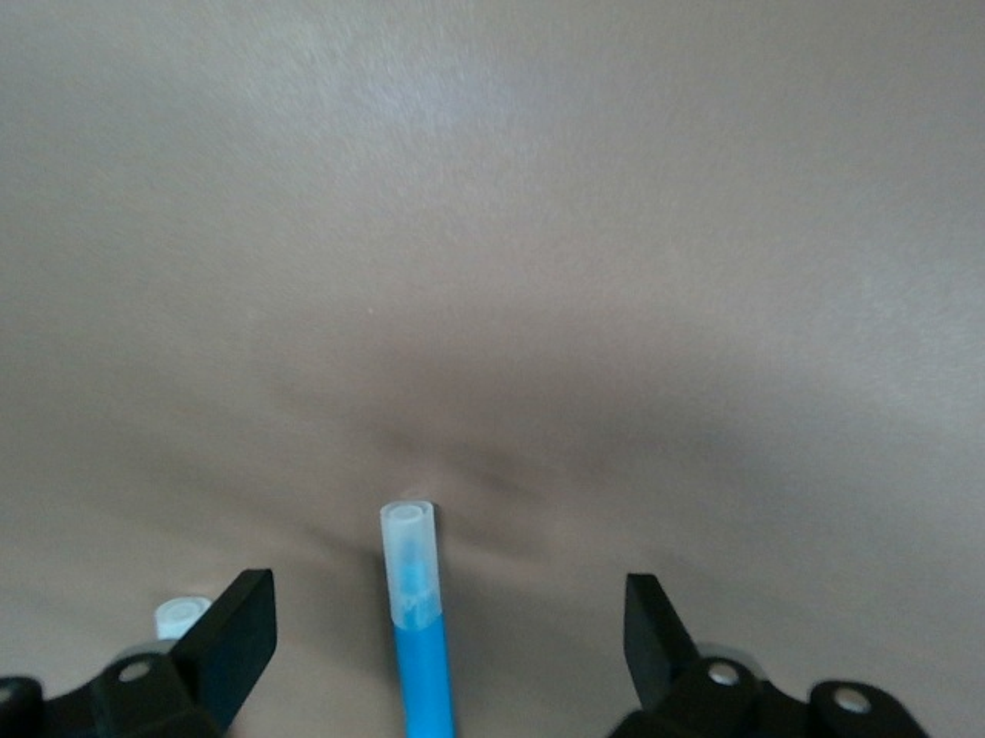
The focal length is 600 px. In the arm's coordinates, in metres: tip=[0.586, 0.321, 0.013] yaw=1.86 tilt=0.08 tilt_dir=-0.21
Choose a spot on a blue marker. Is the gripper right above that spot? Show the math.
Blue marker: at (420, 631)
Going straight down, the gripper lands at: (462, 556)
Offset right in the picture ≈ -0.012 m
Offset up in the picture ≈ -0.019 m
Picture right, in the arm's axes = (cos(yaw), sin(yaw)) = (cos(1.86), sin(1.86)) = (-0.285, 0.958)
Picture up, in the arm's axes = (-sin(yaw), cos(yaw)) = (-0.958, -0.285)
Move = offset right · picture right + offset up · picture up = -0.012 · (-0.285, 0.958) + (-0.019) · (-0.958, -0.285) = (0.022, -0.006) m
Target = tip + move = (0.586, 0.321) + (0.022, -0.006) = (0.608, 0.315) m
Length of the move = √(0.022² + (-0.006)²) = 0.023 m
Lined up (within 0.02 m)? 0.023 ≥ 0.02, so no
